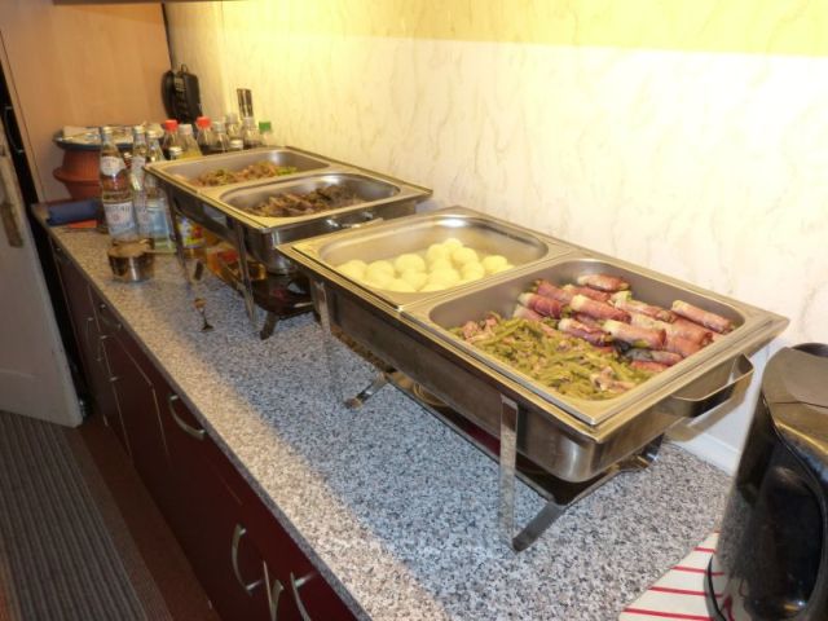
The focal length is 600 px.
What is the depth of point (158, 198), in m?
1.54
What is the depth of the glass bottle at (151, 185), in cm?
157.7
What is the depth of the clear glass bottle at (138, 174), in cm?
165.5
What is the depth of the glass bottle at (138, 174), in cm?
165.5
